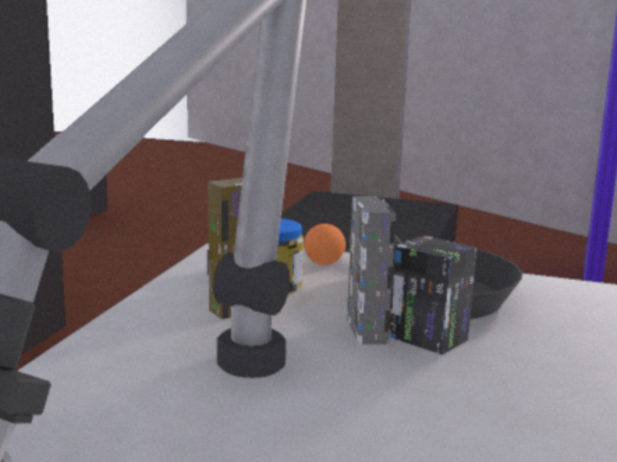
Query: Depth order question: does pixel [553, 427] come after the ball at [325, 244] going away from the camera?
Result: No.
Query: what is distance of the box at [432, 294] to the camera
In centimeters, please.
Result: 104.9cm.
Query: How far does pixel [553, 427] sit from the box at [432, 294]? In centimeters, please.
Result: 22.1cm.
Query: Is the camera more than 50cm away from pixel [403, 327]?
Result: Yes.
Query: Give me the depth of pixel [407, 311]. In centimeters, please.
Result: 107.7cm.
Query: How far into the scene is pixel [373, 256], counting from the camera? In centimeters, please.
Result: 104.8cm.
Query: Distance of pixel [407, 311] relative to the ball at [325, 244]? In centimeters, please.
Result: 29.3cm.
